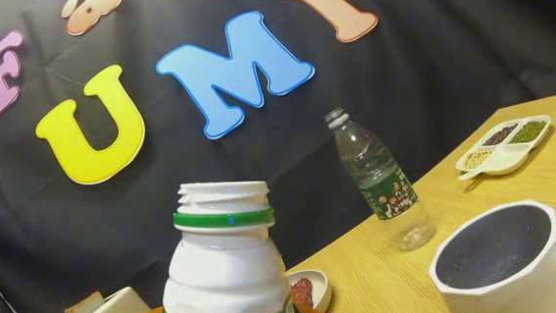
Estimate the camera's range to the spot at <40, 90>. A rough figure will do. Roughly 28 inches
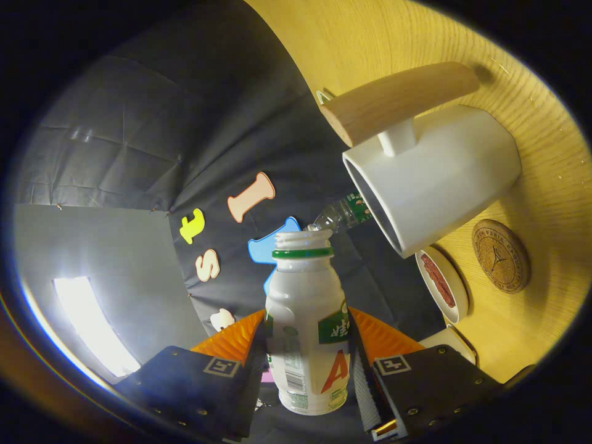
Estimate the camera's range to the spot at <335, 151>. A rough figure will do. Roughly 31 inches
